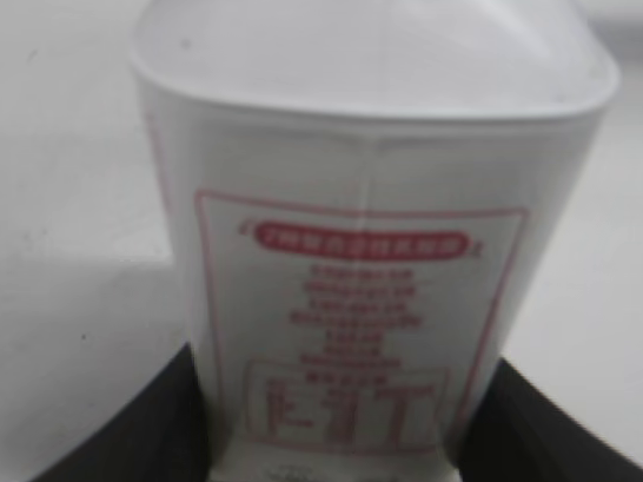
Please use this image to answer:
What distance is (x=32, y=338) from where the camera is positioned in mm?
128

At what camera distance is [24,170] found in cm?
15.9

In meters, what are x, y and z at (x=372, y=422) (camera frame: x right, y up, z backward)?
(0.008, -0.028, -0.089)

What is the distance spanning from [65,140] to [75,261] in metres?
0.046

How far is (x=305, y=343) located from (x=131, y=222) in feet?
0.292

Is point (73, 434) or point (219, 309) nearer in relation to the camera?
point (219, 309)

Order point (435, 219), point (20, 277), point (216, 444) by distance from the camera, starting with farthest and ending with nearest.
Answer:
1. point (20, 277)
2. point (216, 444)
3. point (435, 219)

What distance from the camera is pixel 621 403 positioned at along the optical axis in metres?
0.134

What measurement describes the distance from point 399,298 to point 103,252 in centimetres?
9.5

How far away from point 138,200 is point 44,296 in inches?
1.39

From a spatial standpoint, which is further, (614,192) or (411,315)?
(614,192)

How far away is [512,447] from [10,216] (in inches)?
5.10

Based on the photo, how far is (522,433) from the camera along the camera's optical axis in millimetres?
84

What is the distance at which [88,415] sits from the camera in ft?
0.390

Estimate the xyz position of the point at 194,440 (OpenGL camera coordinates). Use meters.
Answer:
(-0.018, -0.028, -0.084)

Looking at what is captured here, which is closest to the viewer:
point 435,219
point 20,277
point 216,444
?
point 435,219

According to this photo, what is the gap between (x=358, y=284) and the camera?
74mm

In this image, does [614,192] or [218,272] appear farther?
[614,192]

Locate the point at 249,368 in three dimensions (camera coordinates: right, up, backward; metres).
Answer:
(-0.011, -0.019, -0.086)

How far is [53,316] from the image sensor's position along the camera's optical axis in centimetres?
13.2

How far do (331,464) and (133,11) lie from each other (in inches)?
7.52

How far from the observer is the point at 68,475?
76 mm

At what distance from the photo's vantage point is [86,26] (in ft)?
0.692
